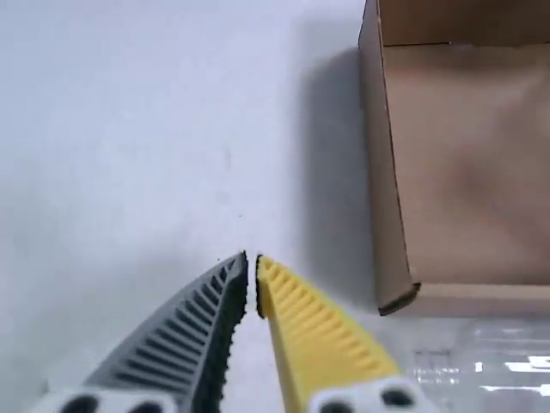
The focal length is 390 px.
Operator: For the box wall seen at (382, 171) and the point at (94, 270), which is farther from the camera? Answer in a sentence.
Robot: The point at (94, 270) is further away.
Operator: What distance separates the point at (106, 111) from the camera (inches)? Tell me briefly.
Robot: Approximately 8.0 inches.
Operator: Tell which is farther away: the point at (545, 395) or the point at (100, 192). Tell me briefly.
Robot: The point at (100, 192), I'd say.
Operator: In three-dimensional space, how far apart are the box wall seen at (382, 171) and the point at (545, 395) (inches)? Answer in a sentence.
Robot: My estimate is 4.0 inches.
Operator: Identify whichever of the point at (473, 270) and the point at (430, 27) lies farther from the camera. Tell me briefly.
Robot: Probably the point at (430, 27).
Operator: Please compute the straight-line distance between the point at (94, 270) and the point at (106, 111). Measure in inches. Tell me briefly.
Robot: Somewhere around 3.3 inches.
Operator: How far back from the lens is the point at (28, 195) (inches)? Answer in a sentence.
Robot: I'd estimate 7.4 inches.
